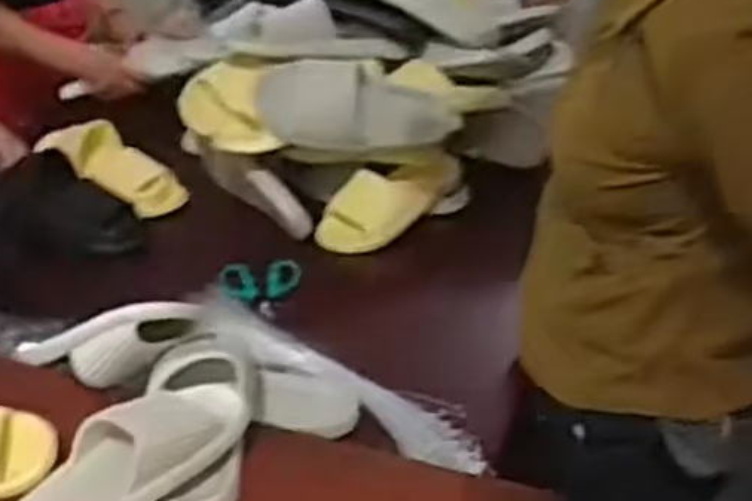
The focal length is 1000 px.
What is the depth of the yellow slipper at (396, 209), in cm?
146.9
